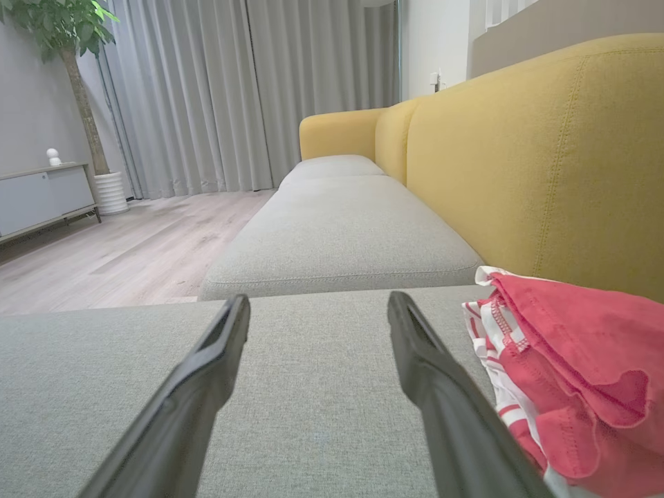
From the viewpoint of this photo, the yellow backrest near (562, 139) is 50.8 cm away.
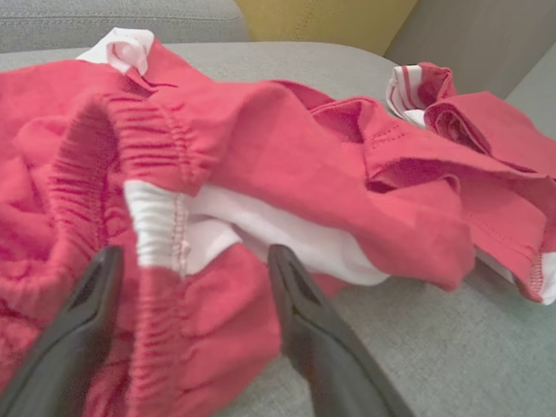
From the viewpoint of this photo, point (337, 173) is 11.8 cm away.
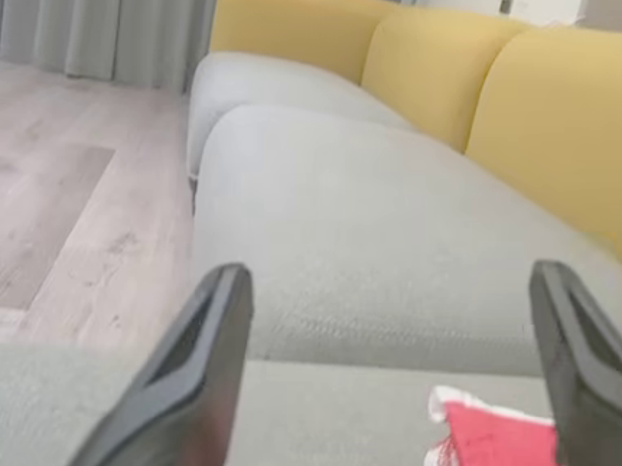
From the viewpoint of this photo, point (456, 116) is 177.9 cm away.
